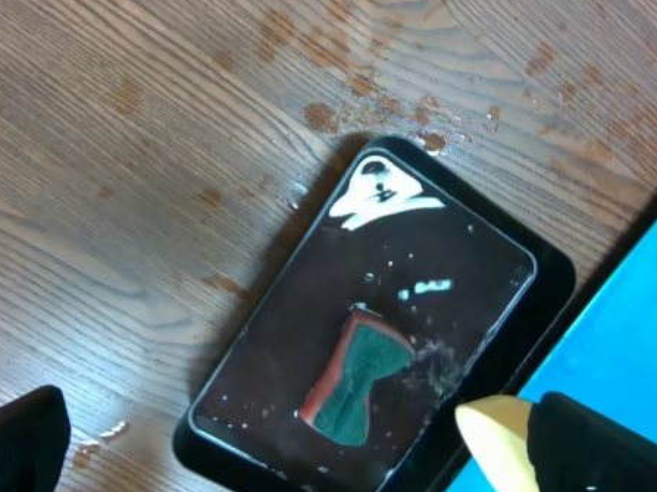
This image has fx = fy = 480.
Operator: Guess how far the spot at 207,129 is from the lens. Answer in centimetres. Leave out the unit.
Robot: 32.7
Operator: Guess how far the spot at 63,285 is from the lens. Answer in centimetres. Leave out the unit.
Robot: 32.8
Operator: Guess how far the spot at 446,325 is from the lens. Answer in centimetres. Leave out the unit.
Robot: 37.9
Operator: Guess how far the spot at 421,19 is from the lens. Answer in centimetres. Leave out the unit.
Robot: 33.7
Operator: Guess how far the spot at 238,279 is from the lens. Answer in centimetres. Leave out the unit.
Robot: 34.9
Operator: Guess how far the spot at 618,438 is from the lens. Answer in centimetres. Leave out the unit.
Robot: 7.5
